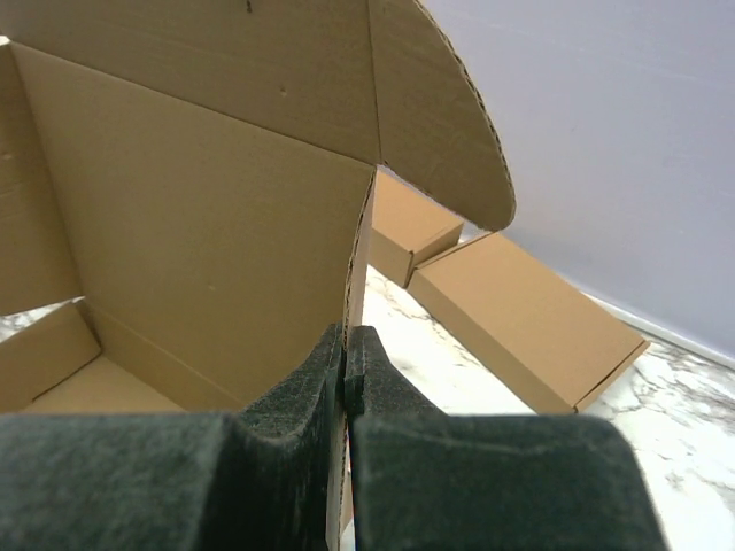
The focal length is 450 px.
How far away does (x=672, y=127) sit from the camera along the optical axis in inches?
15.77

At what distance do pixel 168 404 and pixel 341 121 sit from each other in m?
0.298

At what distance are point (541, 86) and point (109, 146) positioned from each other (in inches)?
15.08

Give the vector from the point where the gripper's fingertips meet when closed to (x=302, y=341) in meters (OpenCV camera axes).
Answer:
(-0.026, 0.013, 0.069)

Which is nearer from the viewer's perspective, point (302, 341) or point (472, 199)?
point (472, 199)

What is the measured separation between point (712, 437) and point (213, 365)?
16.90 inches

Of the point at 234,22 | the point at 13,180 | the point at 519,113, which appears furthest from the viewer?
the point at 519,113

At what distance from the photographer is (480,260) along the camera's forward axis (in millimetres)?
489

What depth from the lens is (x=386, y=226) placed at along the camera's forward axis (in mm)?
481

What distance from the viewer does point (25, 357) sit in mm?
323

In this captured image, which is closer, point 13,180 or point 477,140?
point 477,140

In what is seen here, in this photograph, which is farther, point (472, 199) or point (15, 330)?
point (15, 330)

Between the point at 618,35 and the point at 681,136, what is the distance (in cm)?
10.6

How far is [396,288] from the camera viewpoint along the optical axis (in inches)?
19.20

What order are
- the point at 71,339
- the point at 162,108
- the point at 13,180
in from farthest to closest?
1. the point at 71,339
2. the point at 13,180
3. the point at 162,108

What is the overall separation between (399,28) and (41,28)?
0.198 m

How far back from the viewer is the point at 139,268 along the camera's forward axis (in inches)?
10.82

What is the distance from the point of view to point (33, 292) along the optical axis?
0.305m

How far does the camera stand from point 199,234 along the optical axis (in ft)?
0.729

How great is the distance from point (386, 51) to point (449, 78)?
1.9 centimetres

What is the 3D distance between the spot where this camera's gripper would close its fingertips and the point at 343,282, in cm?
3.6

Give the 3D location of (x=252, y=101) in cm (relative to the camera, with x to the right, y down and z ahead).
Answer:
(-4.2, -6.3, 16.2)

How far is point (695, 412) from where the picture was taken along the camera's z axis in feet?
1.365

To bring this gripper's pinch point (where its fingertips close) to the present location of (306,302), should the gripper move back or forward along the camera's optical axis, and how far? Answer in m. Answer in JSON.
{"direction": "forward", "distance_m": 0.052}

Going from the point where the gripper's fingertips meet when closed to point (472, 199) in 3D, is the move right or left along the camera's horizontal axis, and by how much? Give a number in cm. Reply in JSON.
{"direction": "right", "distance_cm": 3.7}

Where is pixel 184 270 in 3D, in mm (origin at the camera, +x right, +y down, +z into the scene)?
(-102, -4, 247)

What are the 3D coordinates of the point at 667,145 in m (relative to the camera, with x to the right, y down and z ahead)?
(0.273, -0.121, 0.410)
